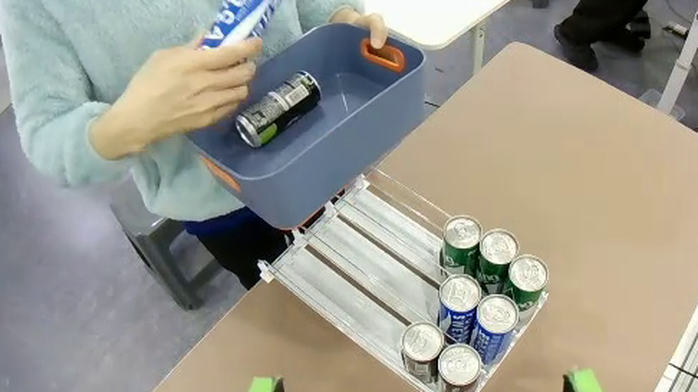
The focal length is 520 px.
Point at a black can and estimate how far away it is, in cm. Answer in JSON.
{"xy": [277, 111], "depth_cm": 64.3}
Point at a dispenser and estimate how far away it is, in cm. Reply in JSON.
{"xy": [359, 253], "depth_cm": 82.1}
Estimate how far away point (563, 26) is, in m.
2.290
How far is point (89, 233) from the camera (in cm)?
189.1
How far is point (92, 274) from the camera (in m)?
1.785
